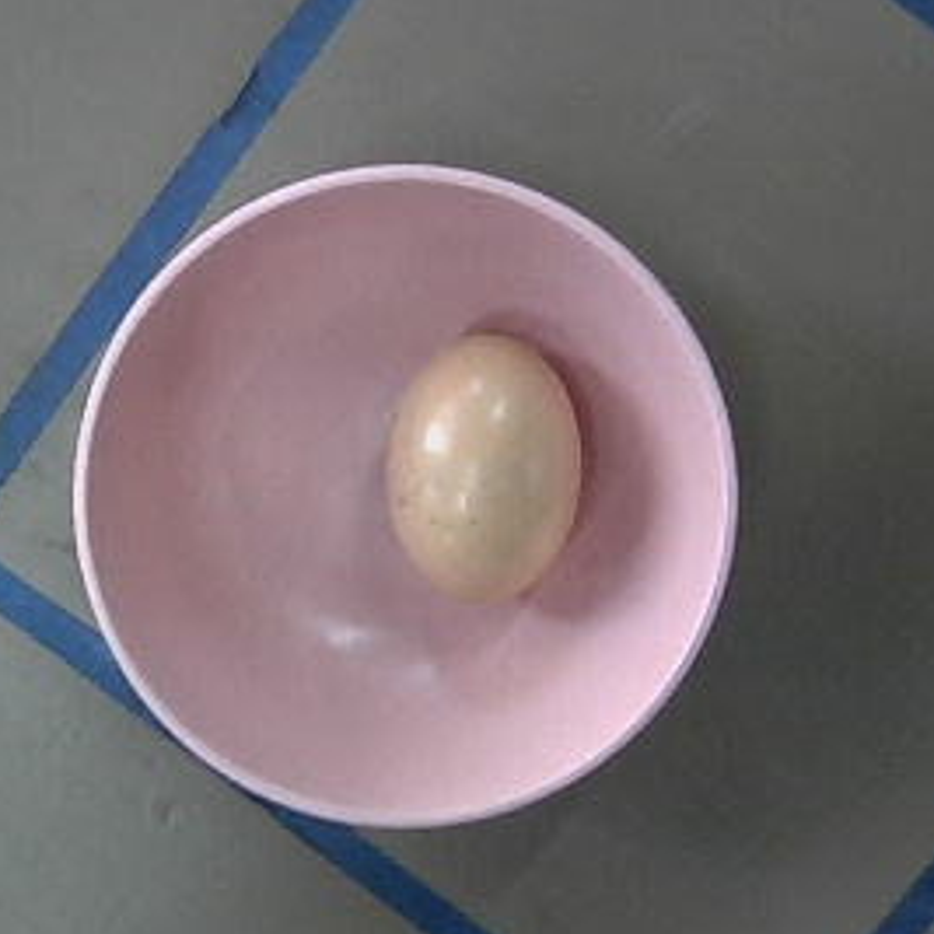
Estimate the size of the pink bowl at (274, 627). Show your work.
Physical span: about 13.6 cm
Opposite edges: (404, 166), (404, 823)
Span in the image = 823 - 166 = 657 px
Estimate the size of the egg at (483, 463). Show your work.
Physical span: about 6.0 cm
Opposite edges: (473, 600), (493, 335)
Span in the image = sqrt((493 - 473)^2 + (600 - 335)^2) = 266 px
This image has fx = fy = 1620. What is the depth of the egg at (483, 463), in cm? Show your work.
Distance from the camera = focal length * physical span / span in the image = 1620 * 6.0 / 266 = 36.5 cm
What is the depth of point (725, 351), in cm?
37.9
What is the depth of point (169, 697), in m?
0.34
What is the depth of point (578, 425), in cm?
36.9
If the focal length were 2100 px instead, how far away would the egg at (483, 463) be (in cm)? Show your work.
Distance from the camera = focal length * physical span / span in the image = 2100 * 6.0 / 266 = 47.4 cm
